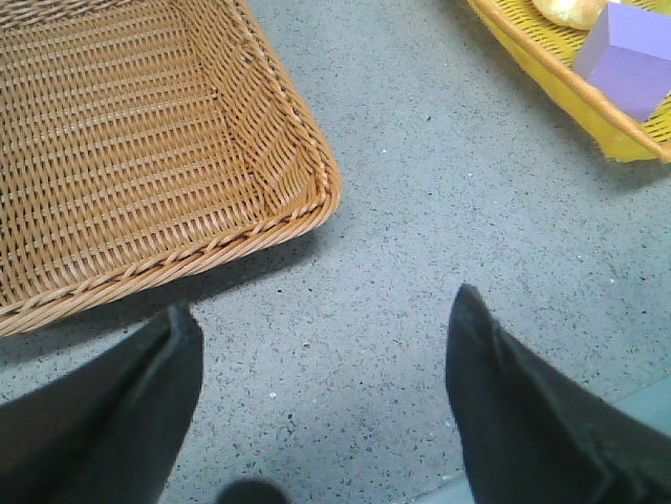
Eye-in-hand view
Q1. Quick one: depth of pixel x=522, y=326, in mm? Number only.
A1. 328

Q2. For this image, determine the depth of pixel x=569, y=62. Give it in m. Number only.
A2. 0.464

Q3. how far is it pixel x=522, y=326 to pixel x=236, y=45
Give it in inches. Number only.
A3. 10.9

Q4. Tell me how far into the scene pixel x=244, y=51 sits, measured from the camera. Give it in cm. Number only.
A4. 36.7

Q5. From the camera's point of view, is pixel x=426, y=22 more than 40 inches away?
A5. no

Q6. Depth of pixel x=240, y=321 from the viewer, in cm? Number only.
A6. 31.8

